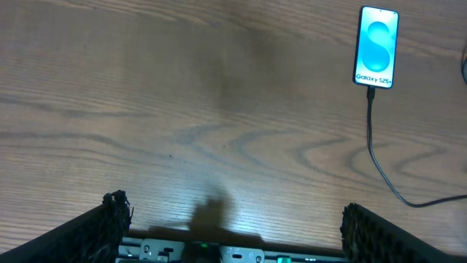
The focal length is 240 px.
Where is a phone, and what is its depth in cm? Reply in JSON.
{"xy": [378, 24], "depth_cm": 45.4}
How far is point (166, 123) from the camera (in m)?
0.420
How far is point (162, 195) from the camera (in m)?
0.408
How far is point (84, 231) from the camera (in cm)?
7.5
